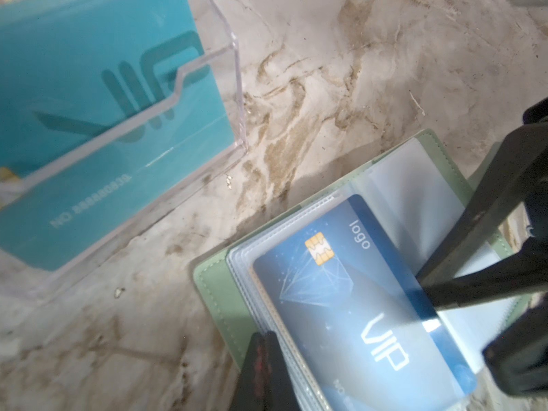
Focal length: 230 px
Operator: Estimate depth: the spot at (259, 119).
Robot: Close to 12.8 centimetres.
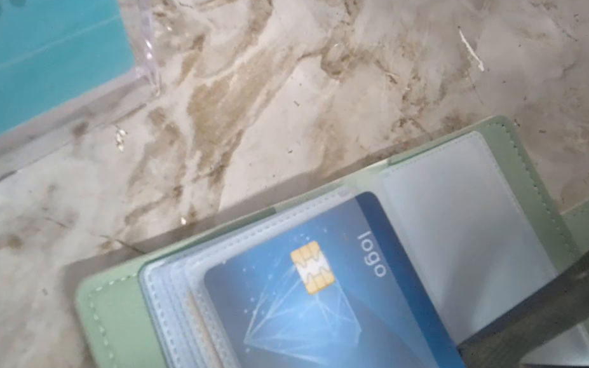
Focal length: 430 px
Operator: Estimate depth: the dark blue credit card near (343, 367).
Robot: Close to 10.3 centimetres.
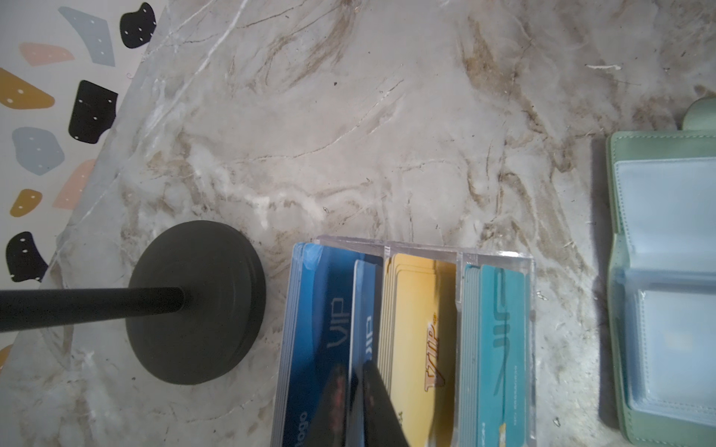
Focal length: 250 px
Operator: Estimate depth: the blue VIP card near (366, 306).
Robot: Close to 11.1 centimetres.
